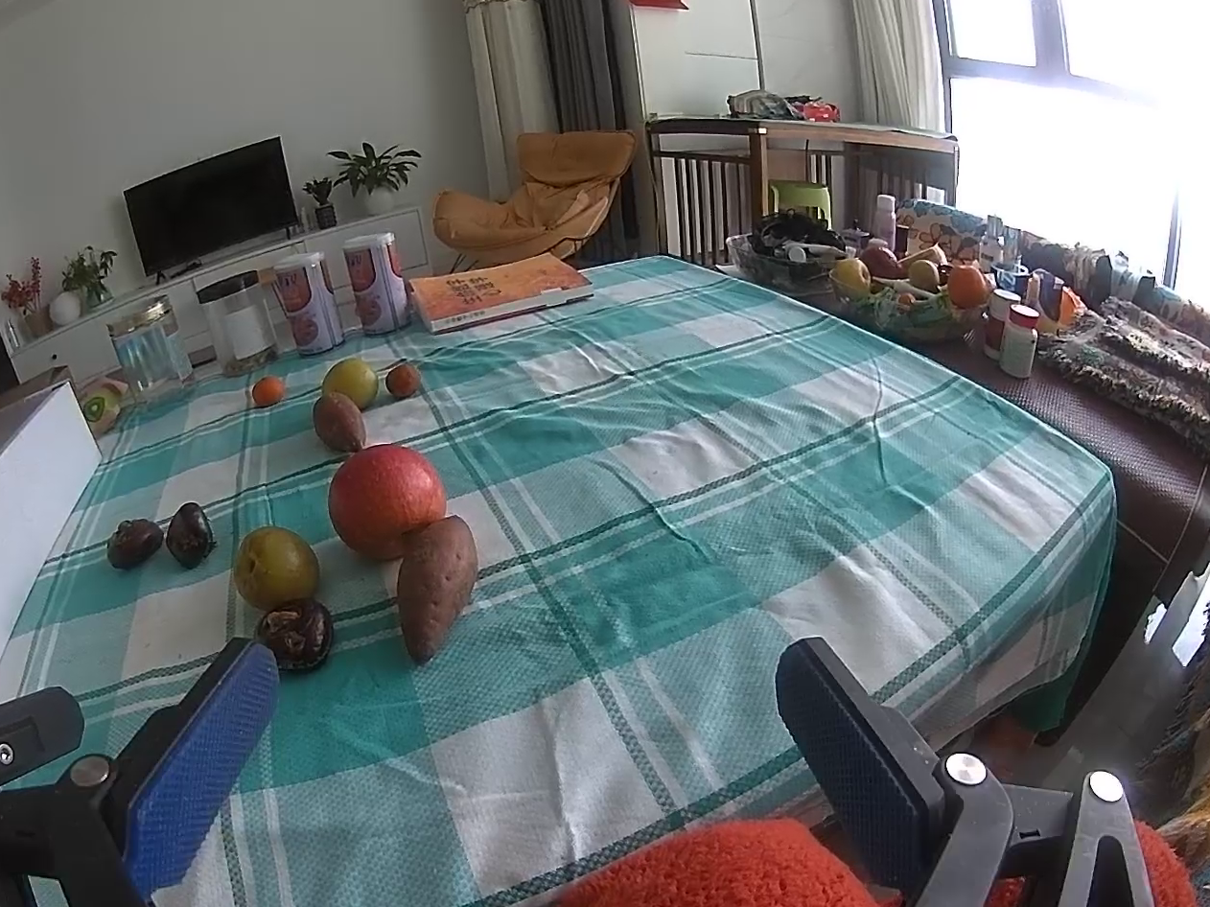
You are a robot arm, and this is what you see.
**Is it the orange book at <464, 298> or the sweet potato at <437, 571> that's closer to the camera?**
sweet potato

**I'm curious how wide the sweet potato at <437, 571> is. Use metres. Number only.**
0.037

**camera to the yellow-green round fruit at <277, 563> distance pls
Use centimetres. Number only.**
29.6

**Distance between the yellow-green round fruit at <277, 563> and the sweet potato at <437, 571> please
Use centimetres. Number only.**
9.1

